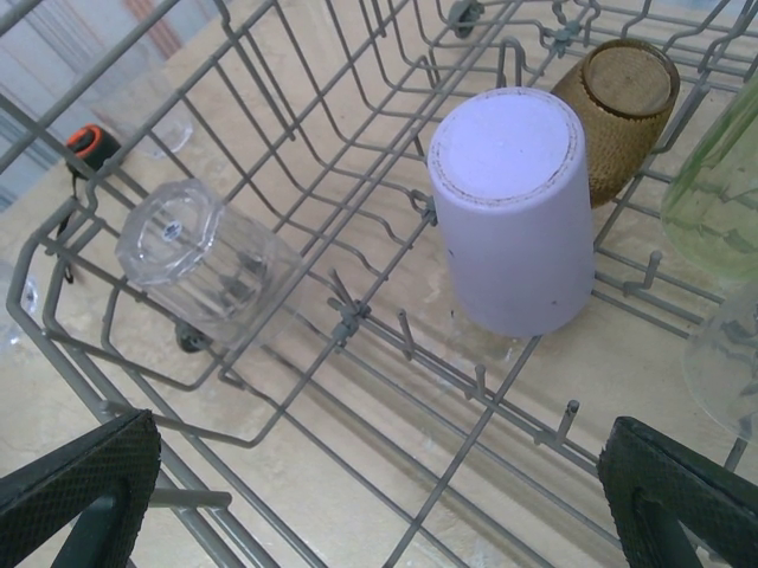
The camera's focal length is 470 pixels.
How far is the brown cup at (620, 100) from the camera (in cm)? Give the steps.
Actual size ≈ 6.7 cm
Edges: (601, 44), (643, 163)
Size in pixels = sqrt((643 - 601)^2 + (163 - 44)^2) = 126 px
Depth = focal length * actual size / size in pixels = 470 * 6.7 / 126 = 25.0 cm
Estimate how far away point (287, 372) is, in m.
0.350
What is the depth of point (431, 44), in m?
0.435
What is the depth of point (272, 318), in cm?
29.3
